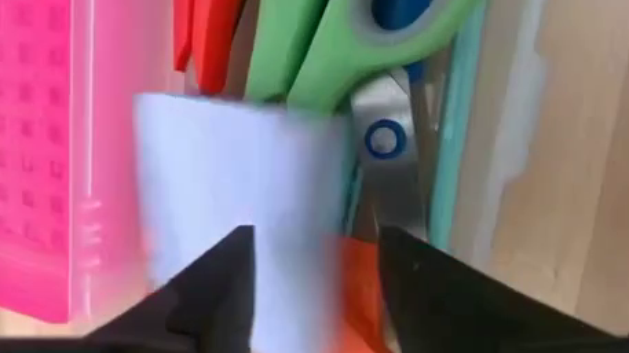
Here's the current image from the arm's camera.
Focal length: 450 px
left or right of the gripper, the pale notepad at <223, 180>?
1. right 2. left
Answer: 2
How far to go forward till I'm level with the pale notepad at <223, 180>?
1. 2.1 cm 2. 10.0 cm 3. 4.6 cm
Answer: 1
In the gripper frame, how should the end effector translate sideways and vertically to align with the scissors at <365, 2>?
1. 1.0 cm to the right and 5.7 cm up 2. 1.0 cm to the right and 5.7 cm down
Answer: 1
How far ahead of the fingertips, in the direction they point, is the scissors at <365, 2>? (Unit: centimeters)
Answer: 1.1 cm.
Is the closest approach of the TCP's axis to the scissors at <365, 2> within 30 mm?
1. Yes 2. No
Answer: 2
